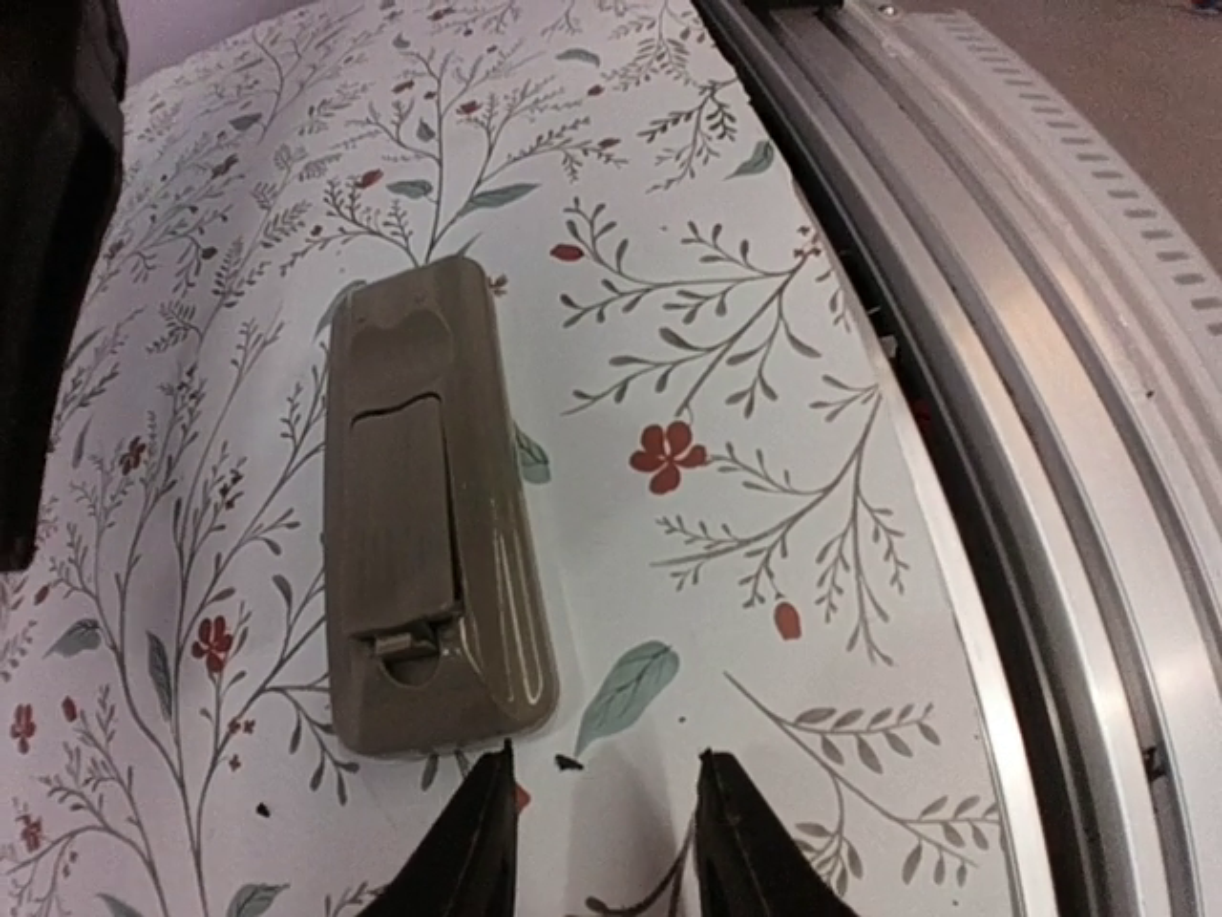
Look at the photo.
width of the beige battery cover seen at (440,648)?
About 4.5 centimeters, judging by the image.
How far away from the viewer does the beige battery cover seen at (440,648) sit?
Somewhere near 11.7 centimeters.
